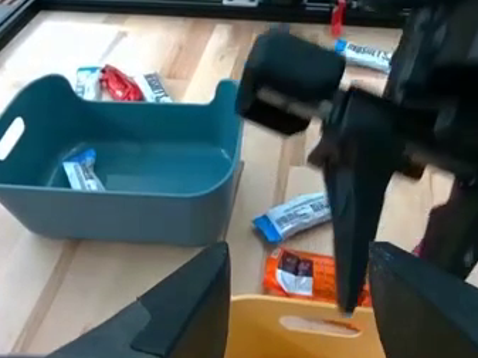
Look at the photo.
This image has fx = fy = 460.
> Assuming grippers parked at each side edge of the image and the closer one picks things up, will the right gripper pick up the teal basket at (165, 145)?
no
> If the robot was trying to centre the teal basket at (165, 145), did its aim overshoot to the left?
no
